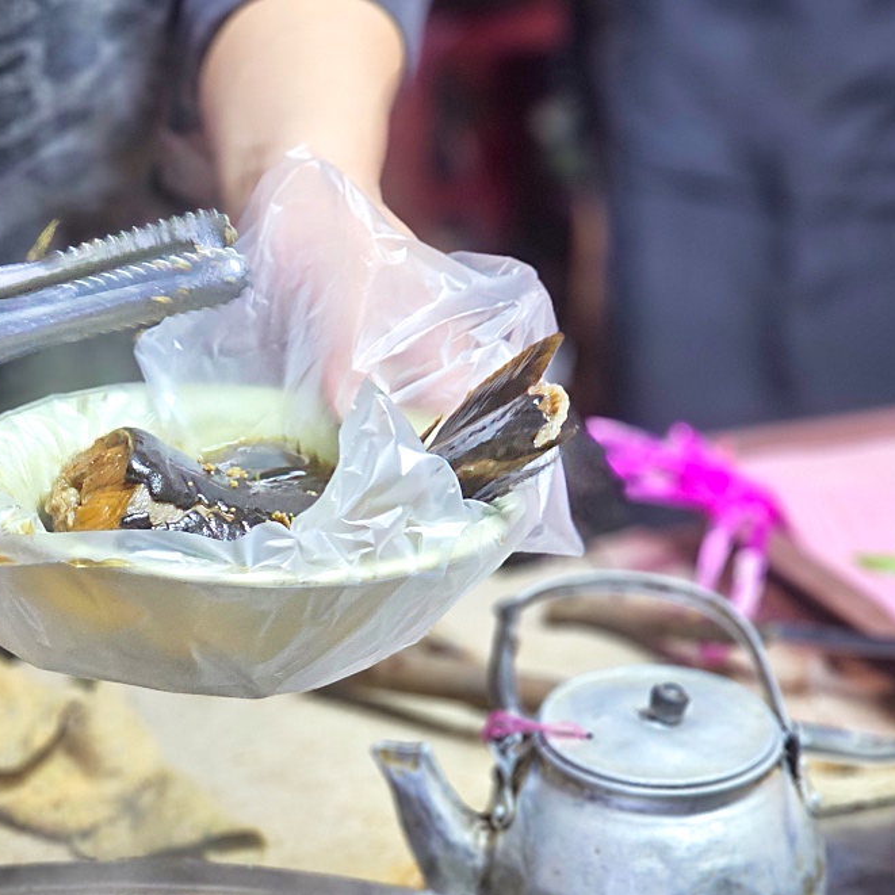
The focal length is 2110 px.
**How far is the metal teapot from me, looking through this camera?
A: 723 millimetres
B: 158 millimetres
C: 338 millimetres
D: 74 millimetres**
A

